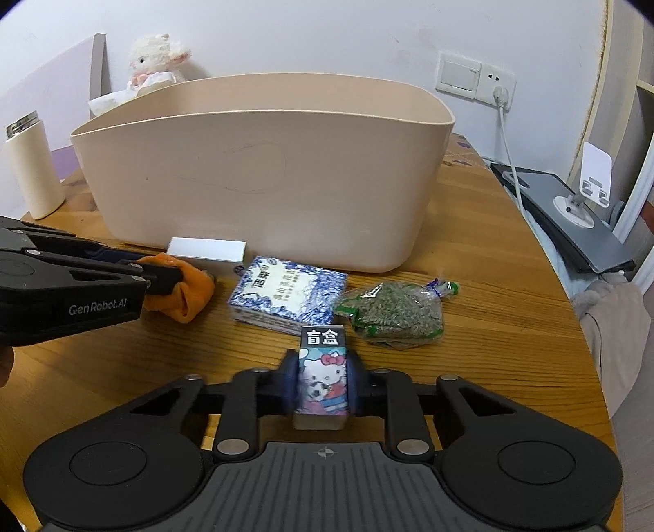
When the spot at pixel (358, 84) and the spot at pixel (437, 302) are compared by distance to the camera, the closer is the spot at pixel (437, 302).
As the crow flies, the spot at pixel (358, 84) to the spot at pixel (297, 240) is 20.9 cm.
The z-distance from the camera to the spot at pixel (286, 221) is 18.4 cm.
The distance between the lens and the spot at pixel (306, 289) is 18.1 cm.
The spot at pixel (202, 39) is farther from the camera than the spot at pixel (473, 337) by 26.3 cm.
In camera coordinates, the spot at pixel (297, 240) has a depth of 19.5 cm.
